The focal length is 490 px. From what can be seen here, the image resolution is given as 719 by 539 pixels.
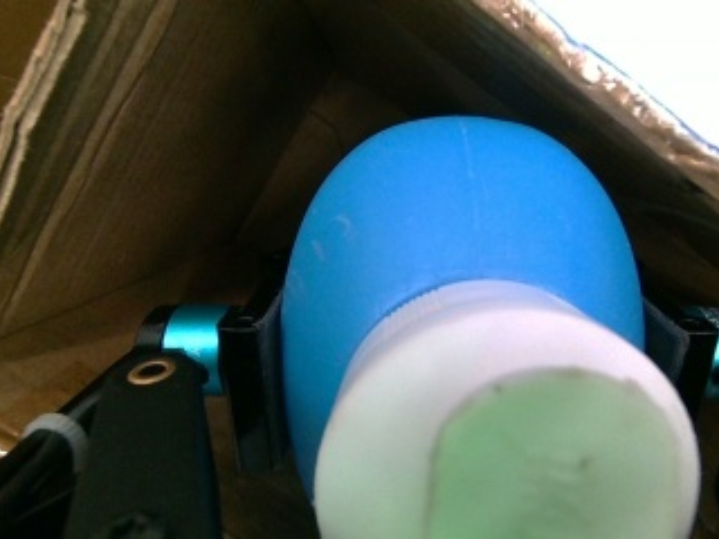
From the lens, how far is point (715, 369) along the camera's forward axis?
81 mm

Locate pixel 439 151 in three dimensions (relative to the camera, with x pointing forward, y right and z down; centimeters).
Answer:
(8.5, 1.4, -2.1)

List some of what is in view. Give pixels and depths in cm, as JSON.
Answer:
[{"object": "bright blue bottle", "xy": [466, 250], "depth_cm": 7.6}]

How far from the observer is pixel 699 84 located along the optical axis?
0.665 feet

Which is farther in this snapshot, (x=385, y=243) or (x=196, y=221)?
(x=196, y=221)

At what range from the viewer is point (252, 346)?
8.5 cm

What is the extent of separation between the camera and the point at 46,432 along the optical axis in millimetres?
73

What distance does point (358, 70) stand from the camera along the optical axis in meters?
0.20

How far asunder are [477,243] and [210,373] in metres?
0.05

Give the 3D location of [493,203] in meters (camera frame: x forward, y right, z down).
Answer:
(0.079, 0.022, -0.011)

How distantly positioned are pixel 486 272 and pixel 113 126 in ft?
0.24

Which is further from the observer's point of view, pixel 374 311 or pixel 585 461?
pixel 374 311

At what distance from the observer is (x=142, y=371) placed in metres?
0.08

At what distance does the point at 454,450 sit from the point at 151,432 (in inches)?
1.55

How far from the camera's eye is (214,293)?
0.19 metres

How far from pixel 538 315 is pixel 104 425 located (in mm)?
58

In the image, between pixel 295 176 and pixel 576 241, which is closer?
pixel 576 241

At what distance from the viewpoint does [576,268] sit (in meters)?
0.08
